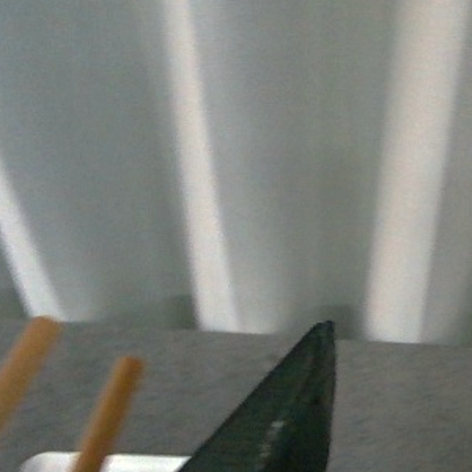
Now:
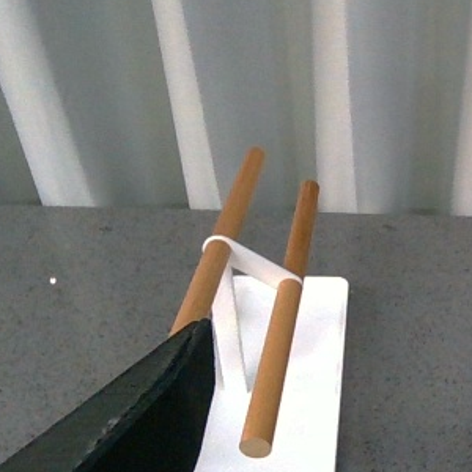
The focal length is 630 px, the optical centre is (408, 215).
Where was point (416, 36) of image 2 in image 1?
[312, 126]
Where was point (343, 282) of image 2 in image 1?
hidden
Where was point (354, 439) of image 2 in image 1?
out of view
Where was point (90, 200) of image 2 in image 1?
out of view
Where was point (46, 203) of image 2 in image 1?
out of view
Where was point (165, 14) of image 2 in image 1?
out of view
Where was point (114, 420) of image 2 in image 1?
on the gripper
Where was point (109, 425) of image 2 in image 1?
on the gripper
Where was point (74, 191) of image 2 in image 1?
out of view
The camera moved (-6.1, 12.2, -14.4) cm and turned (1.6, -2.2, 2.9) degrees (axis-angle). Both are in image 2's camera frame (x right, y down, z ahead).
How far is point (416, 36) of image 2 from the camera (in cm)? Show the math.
Match in image 1: (312, 126)
Lens distortion: small
Corrected for the turn = (312, 126) rotated by (-1.6, 2.2, -2.9) degrees = (333, 149)
Parallax in y = 149 − 36 = 113 px
Pixels from centre = 149 − 215 = -66 px
Depth = (focal length × move down − pixels from centre × move ahead) ÷ parallax = (630 × 12.2 − (-66) × (-14.4)) ÷ 113 = (7686 − 950.4) ÷ 113 = 6735.6 ÷ 113 = 59.6 cm
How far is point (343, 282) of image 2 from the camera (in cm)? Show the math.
Match in image 1: hidden, so can't triangulate
Depth ≈ 55.5 cm
